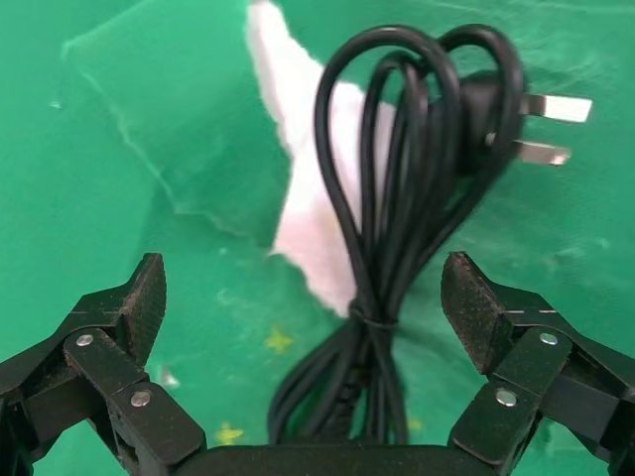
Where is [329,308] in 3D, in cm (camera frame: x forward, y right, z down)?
(18.8, 0.5, 3.1)

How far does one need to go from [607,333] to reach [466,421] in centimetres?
12.5

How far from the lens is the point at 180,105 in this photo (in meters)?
0.18

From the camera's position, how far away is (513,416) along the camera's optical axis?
8.2 centimetres

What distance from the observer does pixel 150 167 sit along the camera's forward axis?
7.47 inches

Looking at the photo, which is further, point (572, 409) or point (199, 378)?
point (199, 378)

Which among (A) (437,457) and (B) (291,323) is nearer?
(A) (437,457)

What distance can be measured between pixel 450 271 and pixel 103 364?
0.11m

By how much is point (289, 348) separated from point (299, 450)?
0.404ft

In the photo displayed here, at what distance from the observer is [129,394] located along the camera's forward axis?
0.267 feet

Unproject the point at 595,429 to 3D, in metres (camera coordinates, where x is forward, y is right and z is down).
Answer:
(0.104, 0.061, 0.043)

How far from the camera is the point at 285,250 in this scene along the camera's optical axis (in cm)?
18.6

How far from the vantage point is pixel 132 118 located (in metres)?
0.18

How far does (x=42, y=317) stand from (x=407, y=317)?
177 millimetres

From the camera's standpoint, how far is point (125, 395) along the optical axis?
8.1 centimetres

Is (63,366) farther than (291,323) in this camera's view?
No

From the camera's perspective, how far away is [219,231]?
0.627 feet
